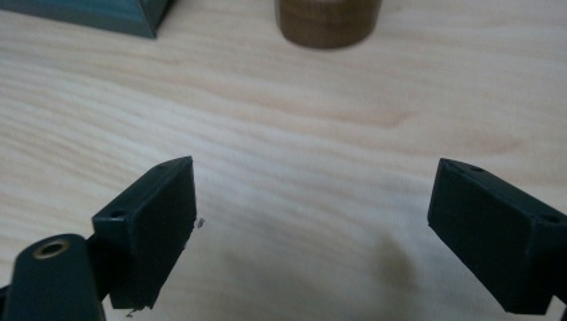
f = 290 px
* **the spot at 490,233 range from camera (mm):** 69
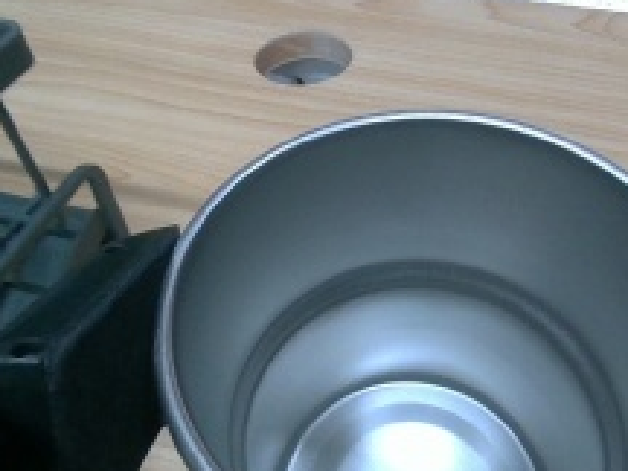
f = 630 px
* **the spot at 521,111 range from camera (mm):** 281
